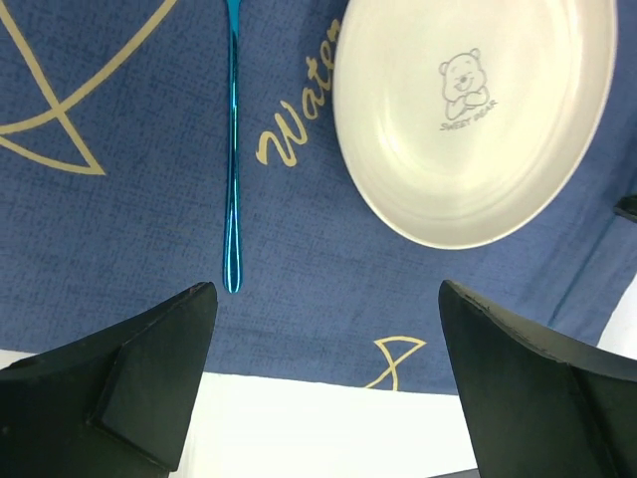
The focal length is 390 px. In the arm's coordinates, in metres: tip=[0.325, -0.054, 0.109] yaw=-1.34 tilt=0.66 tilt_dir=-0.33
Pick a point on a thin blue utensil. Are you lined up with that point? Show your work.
Thin blue utensil: at (233, 263)
Spot straight below the gripper: (269, 226)
Offset right in the picture ~ -0.022 m
Offset up in the picture ~ -0.020 m
Picture right, in the arm's axes = (cos(yaw), sin(yaw)) = (cos(-1.34), sin(-1.34)) = (0.229, -0.973)
Picture up, in the arm's axes = (-sin(yaw), cos(yaw)) = (0.973, 0.229)
Move = offset right * picture right + offset up * picture up = -0.022 * (0.229, -0.973) + (-0.020) * (0.973, 0.229) = (-0.024, 0.017) m
New position = tip + move = (0.325, -0.054) + (-0.024, 0.017) = (0.301, -0.037) m
Distance to move = sqrt((-0.024)**2 + 0.017**2) = 0.029 m
Lined up (within 0.02 m)? 0.029 >= 0.02, so no
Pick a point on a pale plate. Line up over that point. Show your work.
Pale plate: at (470, 102)
Spot straight below the gripper: (269, 226)
Offset right in the picture ~ 0.133 m
Offset up in the picture ~ 0.069 m
Picture right, in the arm's axes = (cos(yaw), sin(yaw)) = (cos(-1.34), sin(-1.34)) = (0.229, -0.973)
Picture up, in the arm's axes = (-sin(yaw), cos(yaw)) = (0.973, 0.229)
Move = offset right * picture right + offset up * picture up = 0.133 * (0.229, -0.973) + 0.069 * (0.973, 0.229) = (0.098, -0.114) m
New position = tip + move = (0.325, -0.054) + (0.098, -0.114) = (0.423, -0.168) m
Distance to move = sqrt(0.098**2 + (-0.114)**2) = 0.150 m
Lined up to begin with (within 0.02 m)? 0.150 >= 0.02, so no
